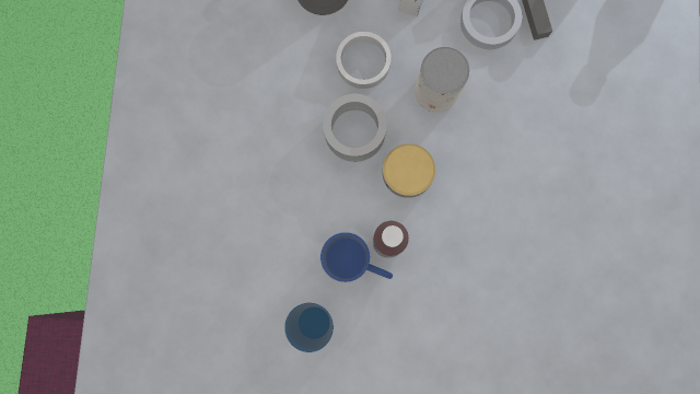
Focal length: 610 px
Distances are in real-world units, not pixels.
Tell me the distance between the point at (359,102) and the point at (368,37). 12.5 centimeters
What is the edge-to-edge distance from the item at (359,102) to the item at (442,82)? 6.6 centimeters
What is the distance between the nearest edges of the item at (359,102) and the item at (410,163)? 1.8 centimeters
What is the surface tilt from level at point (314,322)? 0 degrees
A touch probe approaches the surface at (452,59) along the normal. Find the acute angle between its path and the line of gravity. 0 degrees
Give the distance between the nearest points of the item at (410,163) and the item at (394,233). 5.0 centimeters
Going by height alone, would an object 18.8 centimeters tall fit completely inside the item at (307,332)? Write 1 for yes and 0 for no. 0
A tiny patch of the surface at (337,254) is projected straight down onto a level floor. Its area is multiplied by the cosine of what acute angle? 0 degrees
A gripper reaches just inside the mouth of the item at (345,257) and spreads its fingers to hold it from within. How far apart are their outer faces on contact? 6.8 centimeters
